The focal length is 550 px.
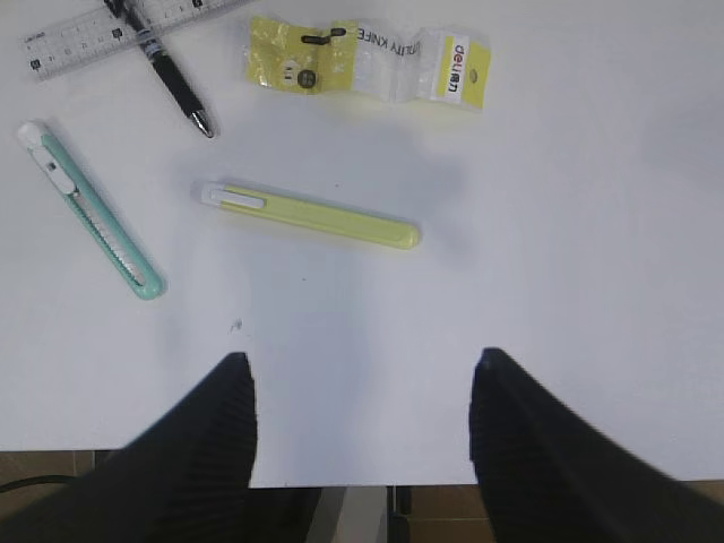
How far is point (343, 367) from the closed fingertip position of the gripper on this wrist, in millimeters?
213

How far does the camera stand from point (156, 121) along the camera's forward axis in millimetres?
338

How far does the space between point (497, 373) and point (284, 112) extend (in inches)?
10.29

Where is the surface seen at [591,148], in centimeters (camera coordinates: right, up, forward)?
(12.9, 5.8, 31.8)

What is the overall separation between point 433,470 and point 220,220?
0.19m

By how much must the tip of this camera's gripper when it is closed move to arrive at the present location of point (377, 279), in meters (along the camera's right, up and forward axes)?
(0.009, 0.008, 0.206)

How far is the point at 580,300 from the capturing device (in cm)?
31.9

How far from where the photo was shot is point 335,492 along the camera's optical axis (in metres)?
0.81

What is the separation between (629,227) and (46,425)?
36.6cm

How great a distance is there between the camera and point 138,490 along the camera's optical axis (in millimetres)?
70

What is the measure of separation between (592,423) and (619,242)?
104mm

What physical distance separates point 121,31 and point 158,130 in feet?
0.20

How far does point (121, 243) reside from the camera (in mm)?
333

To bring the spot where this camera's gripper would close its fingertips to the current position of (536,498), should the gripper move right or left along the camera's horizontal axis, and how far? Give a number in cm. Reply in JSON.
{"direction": "right", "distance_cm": 2.7}

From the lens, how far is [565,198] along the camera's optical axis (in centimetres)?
31.9

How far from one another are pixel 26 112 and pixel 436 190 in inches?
10.05

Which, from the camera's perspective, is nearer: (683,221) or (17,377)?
(683,221)

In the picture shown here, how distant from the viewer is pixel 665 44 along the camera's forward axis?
1.035 ft

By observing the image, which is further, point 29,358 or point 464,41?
point 29,358

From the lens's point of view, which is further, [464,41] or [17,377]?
[17,377]

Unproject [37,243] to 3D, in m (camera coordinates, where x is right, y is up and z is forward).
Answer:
(-0.200, 0.004, 0.343)

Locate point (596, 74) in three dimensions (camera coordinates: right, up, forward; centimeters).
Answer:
(13.2, 10.0, 31.8)

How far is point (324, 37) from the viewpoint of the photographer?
32.8 centimetres

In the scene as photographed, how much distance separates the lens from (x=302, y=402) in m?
0.33

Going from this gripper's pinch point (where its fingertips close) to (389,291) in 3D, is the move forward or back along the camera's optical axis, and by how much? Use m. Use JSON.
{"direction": "forward", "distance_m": 0.206}
